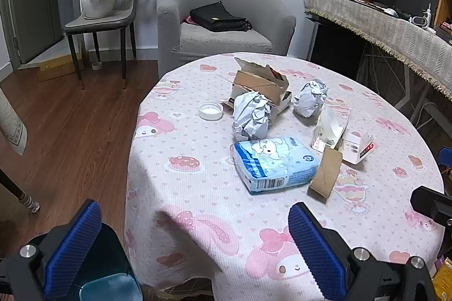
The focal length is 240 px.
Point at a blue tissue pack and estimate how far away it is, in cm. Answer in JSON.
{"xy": [275, 164], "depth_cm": 20.4}
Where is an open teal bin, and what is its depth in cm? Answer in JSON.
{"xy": [102, 288], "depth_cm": 52.8}
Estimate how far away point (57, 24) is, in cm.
226.3
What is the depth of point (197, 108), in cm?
30.4
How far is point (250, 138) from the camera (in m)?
0.240
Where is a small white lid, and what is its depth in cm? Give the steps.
Pixel: (211, 111)
Endpoints: (198, 111), (223, 111)
Size in the image = 223 − 198 = 25 px
Real size ≈ 3.2 cm
Distance = focal length × real size ÷ size in the image = 240 × 3.2 ÷ 25 = 30.7 cm
